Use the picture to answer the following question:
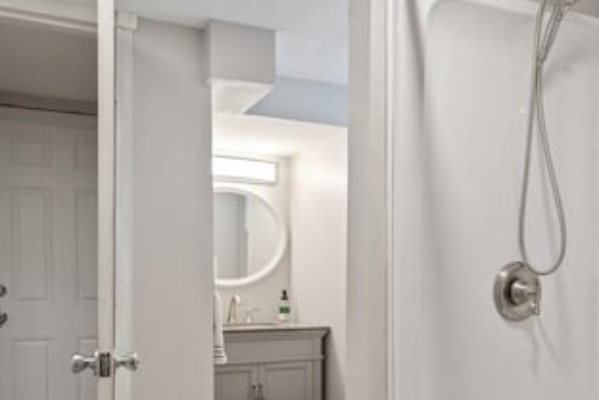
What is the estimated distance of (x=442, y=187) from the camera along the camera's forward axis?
163 cm

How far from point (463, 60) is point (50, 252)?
239cm

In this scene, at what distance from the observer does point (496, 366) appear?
1638 mm

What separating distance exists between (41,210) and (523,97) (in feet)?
8.13

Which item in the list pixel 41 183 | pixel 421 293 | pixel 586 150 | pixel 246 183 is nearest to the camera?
pixel 421 293

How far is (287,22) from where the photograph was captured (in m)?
2.32

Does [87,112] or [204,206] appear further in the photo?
[87,112]

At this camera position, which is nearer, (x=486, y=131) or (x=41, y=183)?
(x=486, y=131)

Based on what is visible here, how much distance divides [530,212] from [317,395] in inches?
73.4

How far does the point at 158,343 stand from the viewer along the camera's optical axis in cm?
210

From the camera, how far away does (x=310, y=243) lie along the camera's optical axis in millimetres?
3586

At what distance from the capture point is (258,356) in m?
3.02

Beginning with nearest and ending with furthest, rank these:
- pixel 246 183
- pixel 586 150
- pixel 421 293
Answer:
pixel 421 293 < pixel 586 150 < pixel 246 183

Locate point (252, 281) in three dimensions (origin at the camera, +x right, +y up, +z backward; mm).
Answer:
(-306, -534, -3610)

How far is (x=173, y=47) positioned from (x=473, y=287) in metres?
1.44

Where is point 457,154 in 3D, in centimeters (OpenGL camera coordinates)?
(44, 12, -167)

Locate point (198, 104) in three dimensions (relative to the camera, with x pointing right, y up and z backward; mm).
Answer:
(-401, 359, -2305)

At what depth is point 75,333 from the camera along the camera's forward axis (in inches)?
120

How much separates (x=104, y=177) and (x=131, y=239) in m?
0.84

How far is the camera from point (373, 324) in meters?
1.52

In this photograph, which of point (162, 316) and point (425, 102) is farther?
point (162, 316)

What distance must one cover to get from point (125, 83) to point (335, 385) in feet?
6.50

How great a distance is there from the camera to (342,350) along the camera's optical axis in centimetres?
313
